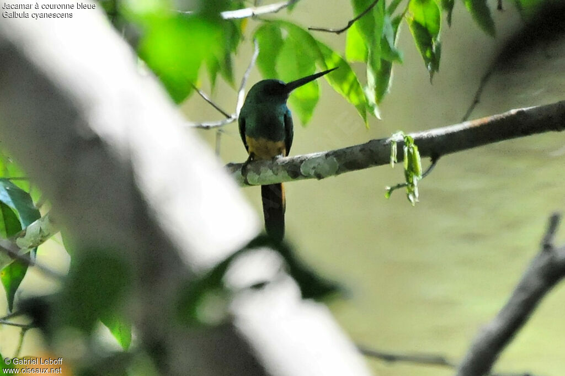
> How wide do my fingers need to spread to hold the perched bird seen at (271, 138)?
~5.1 centimetres
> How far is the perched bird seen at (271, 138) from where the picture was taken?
~81.3 centimetres
